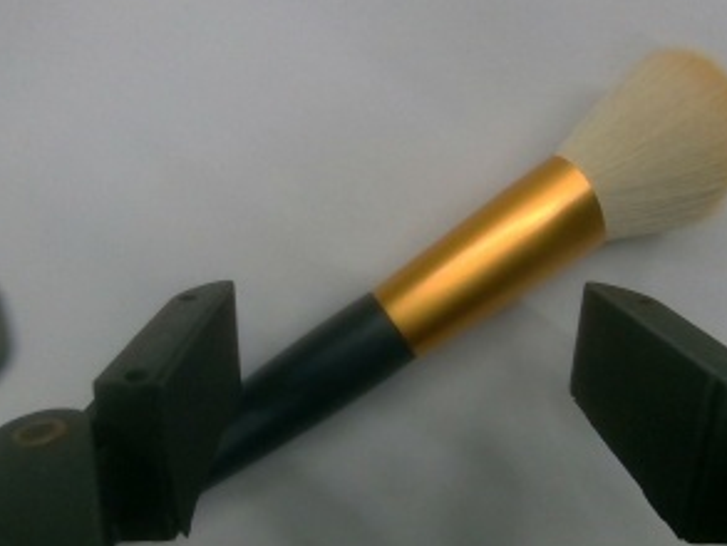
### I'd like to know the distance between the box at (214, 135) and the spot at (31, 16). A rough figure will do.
I can't spot any box.

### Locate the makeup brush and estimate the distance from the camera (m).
(490, 254), 0.11 m

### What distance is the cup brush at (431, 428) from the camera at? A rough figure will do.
I can't see the cup brush here.

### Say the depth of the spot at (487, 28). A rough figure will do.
0.13 m

